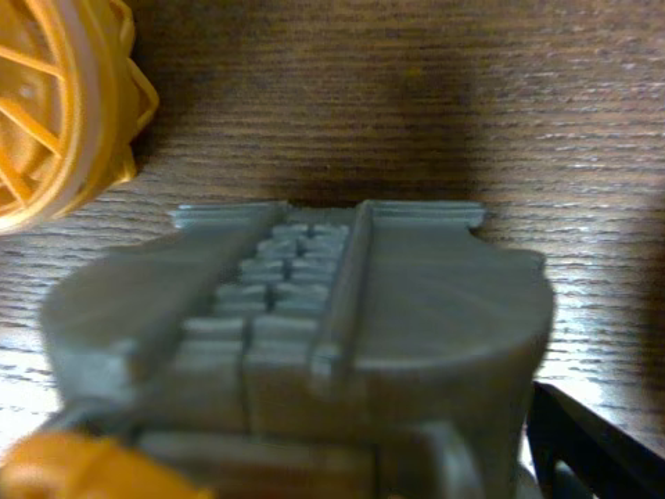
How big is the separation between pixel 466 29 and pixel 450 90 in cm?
1.1

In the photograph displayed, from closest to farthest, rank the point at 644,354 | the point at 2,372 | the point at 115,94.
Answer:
the point at 115,94
the point at 644,354
the point at 2,372

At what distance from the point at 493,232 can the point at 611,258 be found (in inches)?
0.96

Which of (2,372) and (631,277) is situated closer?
(631,277)

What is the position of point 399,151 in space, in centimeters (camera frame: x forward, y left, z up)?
(9.0, -1.3, 1.9)

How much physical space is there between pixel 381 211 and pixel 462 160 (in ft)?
0.061

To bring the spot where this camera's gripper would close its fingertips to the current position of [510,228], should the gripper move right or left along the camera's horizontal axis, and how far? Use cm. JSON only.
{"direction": "right", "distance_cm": 3.8}

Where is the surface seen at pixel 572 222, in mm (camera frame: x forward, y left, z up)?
(90, -48, 5)

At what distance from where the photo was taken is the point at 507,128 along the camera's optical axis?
0.086 metres

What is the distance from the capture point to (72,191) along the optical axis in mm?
76

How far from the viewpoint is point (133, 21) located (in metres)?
0.085

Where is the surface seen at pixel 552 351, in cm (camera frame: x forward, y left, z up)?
(9.9, -4.8, -2.2)

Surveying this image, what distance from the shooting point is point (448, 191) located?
0.091 meters

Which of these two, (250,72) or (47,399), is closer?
(250,72)

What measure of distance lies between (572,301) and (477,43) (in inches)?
2.20

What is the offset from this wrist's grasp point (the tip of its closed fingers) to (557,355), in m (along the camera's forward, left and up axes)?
(0.005, -0.051, 0.011)

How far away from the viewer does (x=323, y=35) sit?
8.4 cm

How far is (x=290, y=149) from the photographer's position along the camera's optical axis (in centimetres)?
9.2

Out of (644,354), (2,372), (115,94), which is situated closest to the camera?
(115,94)

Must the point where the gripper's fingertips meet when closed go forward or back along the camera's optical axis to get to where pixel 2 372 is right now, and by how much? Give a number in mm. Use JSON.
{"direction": "forward", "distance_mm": 26}

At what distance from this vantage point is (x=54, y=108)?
0.070 meters

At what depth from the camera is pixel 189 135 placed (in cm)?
9.3

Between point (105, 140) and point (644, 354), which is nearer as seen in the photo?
point (105, 140)

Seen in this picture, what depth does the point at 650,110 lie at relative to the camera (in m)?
0.082

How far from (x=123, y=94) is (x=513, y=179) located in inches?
2.94

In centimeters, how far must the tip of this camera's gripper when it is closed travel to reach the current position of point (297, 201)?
4.5
